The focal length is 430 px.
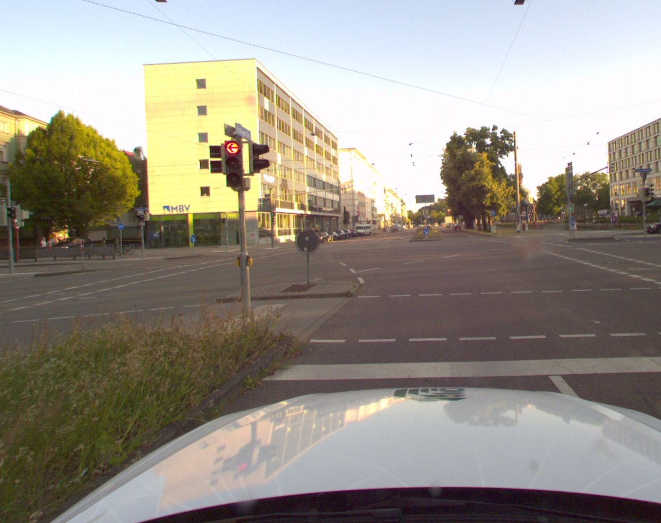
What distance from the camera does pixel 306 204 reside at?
7604 centimetres

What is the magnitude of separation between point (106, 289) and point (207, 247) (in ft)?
117

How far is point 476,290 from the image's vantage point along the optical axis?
32.2ft

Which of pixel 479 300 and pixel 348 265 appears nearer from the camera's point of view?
pixel 479 300

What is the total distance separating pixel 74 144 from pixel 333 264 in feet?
148

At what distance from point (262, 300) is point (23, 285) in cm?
1376

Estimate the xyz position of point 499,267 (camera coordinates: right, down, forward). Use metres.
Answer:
(5.98, 0.25, 14.48)

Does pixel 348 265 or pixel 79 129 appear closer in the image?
pixel 348 265

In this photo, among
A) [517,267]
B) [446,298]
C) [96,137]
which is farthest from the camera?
[96,137]

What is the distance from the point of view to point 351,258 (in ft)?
72.1

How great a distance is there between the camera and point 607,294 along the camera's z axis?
8289 millimetres

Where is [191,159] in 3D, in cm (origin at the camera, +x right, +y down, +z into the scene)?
(-1634, -1255, 5764)

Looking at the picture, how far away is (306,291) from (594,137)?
1740cm

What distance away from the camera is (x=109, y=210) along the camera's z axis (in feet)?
208

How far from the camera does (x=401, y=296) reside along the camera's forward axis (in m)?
9.61

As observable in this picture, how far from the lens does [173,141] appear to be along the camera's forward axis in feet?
190

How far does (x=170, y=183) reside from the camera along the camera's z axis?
192 feet

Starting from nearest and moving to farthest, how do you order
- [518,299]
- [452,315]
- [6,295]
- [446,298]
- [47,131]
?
1. [452,315]
2. [518,299]
3. [446,298]
4. [6,295]
5. [47,131]

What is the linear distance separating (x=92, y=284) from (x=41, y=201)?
38122mm

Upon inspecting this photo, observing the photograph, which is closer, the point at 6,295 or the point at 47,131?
the point at 6,295

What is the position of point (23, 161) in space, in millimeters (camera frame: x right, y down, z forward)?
(-30335, -10408, 51649)

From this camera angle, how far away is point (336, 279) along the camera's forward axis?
44.3 feet

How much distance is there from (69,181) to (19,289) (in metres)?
37.0
